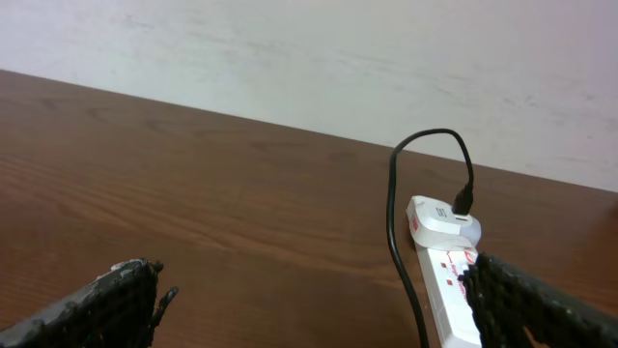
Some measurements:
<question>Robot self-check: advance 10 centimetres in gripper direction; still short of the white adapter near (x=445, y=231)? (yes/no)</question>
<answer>yes</answer>
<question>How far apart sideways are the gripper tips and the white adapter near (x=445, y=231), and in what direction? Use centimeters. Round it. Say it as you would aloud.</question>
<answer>right fourteen centimetres</answer>
